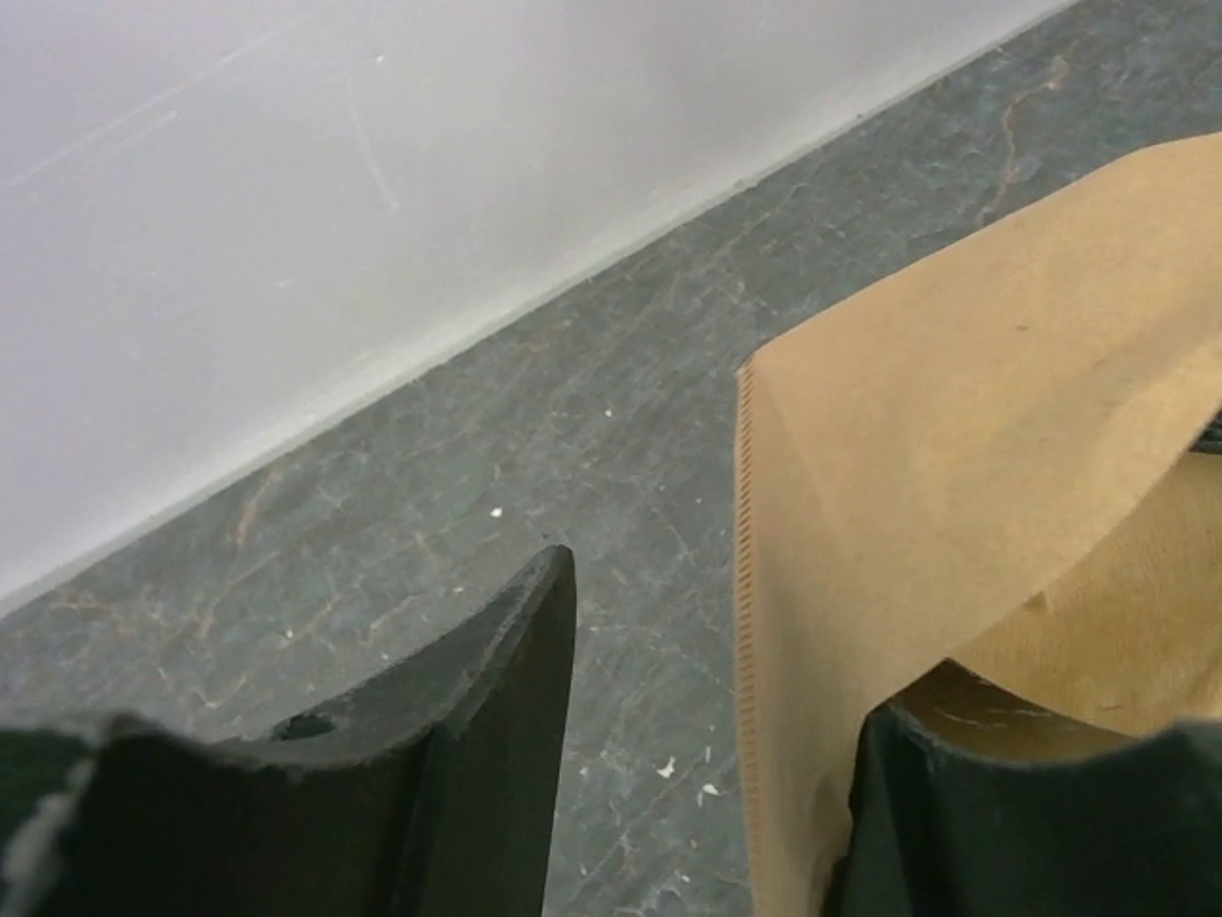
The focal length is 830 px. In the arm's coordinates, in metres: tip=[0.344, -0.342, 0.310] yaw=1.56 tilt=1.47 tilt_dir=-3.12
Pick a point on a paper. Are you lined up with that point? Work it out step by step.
Paper: at (976, 411)
Spot straight below the gripper: (842, 832)
Error right in the picture ~ 0.051 m
Error up in the picture ~ -0.006 m, ignoring height (the point only appears above the landing spot because of the viewpoint)
Picture right, in the arm's axes = (cos(yaw), sin(yaw)) = (cos(1.56), sin(1.56)) = (0.011, 1.000)
Picture up, in the arm's axes = (-sin(yaw), cos(yaw)) = (-1.000, 0.011)
Move = error right * picture right + error up * picture up = 0.051 * (0.011, 1.000) + (-0.006) * (-1.000, 0.011) = (0.007, 0.051) m
Target = tip + move = (0.344, -0.342) + (0.007, 0.051) = (0.351, -0.291) m
Length of the move = sqrt(0.007**2 + 0.051**2) = 0.051 m
Lined up (within 0.02 m)? 0.051 >= 0.02, so no
